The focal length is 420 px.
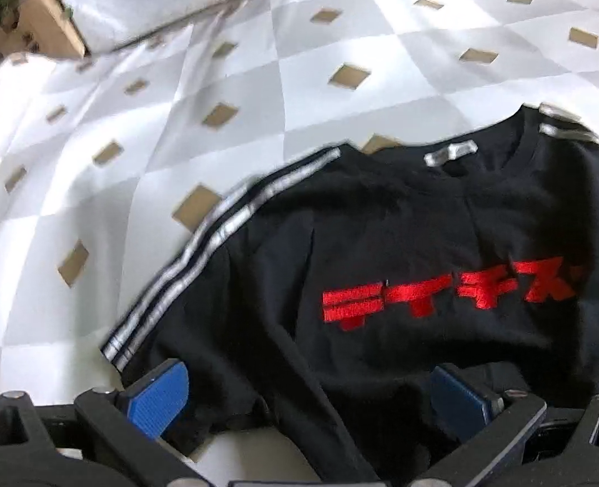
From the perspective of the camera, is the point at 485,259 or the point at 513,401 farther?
the point at 485,259

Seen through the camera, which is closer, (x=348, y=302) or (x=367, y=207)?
(x=348, y=302)

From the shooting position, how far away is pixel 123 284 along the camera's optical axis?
35.3cm

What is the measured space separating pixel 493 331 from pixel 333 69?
0.39 meters

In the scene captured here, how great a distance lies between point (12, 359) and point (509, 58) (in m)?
0.67

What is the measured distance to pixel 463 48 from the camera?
0.48 m

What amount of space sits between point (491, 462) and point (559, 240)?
9.58 inches

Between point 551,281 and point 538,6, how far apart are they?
55.1 cm

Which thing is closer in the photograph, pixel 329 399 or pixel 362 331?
pixel 329 399

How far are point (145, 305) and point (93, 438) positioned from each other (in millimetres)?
255

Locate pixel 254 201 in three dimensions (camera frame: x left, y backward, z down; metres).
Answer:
(0.037, -0.336, -0.034)

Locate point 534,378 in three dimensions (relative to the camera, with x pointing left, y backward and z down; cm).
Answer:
(-13.5, -20.2, 7.6)

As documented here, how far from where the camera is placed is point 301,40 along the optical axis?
0.56 meters

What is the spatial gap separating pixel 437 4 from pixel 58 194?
642 mm

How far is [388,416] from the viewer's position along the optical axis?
216mm

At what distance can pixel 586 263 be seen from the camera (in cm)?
22.0

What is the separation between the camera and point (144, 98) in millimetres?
603

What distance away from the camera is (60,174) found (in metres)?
0.51

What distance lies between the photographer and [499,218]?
0.28m

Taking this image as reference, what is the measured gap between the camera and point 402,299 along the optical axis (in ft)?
0.87

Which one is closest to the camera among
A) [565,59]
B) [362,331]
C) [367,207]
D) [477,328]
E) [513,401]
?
[513,401]

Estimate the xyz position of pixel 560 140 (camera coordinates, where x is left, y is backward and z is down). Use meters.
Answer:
(-0.223, -0.298, -0.092)

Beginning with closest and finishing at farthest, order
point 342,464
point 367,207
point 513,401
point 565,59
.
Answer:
point 513,401, point 342,464, point 367,207, point 565,59
